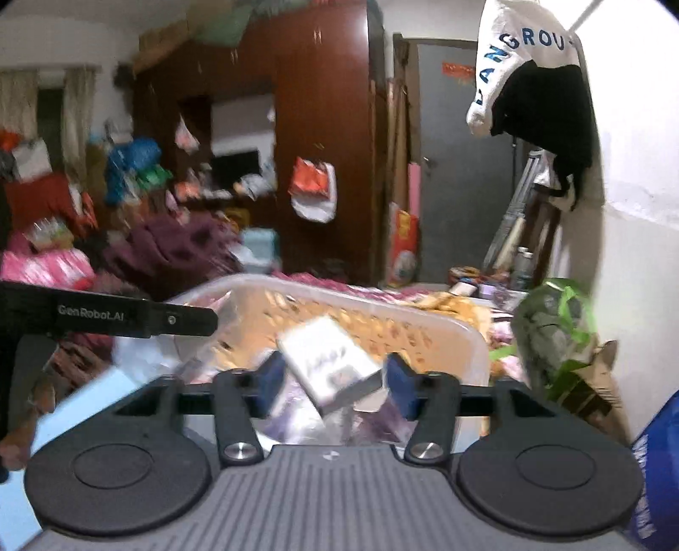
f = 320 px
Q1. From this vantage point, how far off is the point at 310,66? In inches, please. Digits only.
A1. 78.7

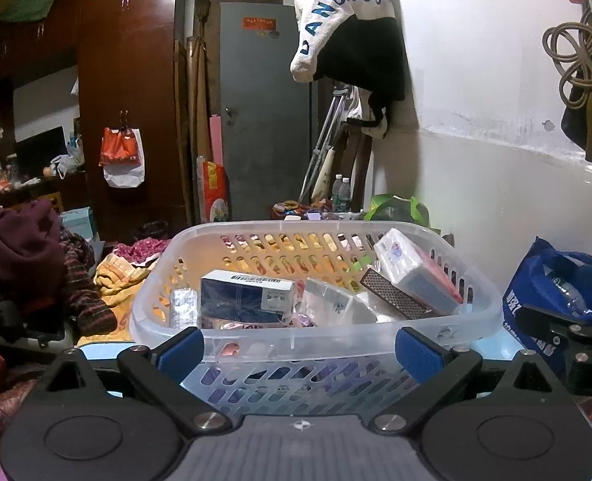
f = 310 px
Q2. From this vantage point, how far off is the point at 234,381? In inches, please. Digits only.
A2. 8.0

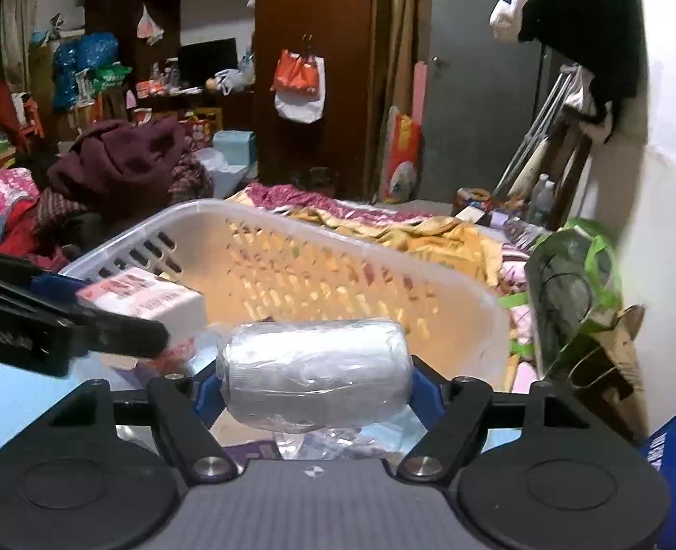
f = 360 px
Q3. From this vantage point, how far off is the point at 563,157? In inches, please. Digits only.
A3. 47.4

